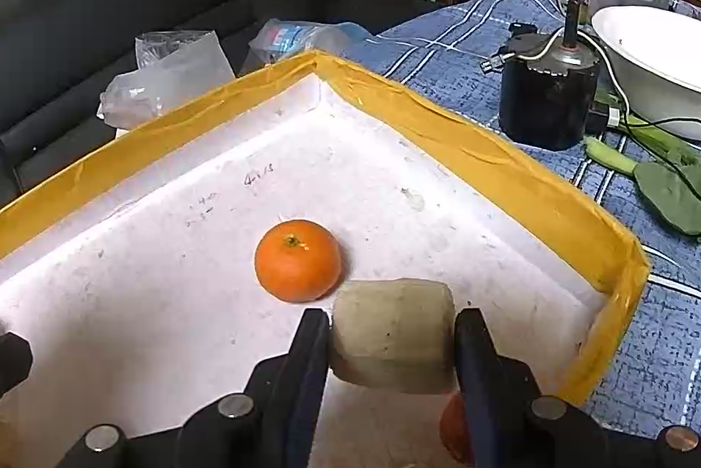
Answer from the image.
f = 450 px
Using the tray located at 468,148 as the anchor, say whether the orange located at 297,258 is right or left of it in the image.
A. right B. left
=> B. left
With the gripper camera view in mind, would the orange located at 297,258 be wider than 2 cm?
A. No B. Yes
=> B. Yes
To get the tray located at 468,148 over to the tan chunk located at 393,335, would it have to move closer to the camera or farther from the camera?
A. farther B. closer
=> B. closer
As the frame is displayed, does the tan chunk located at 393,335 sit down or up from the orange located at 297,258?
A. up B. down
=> B. down
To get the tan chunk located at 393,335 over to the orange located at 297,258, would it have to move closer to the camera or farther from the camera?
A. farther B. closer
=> A. farther
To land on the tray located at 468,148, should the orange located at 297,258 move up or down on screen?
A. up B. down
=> A. up
